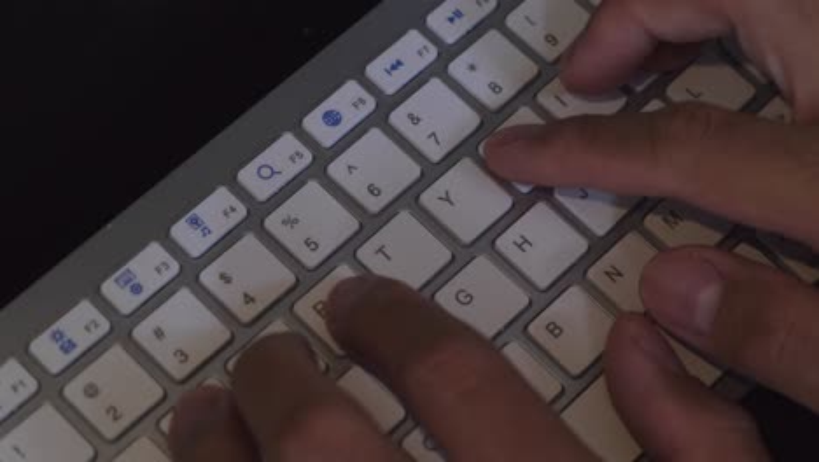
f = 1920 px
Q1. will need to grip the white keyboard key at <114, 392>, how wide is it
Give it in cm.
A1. About 1.6cm, judging by the image.

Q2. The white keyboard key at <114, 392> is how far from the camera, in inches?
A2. Looks like 14.3in.

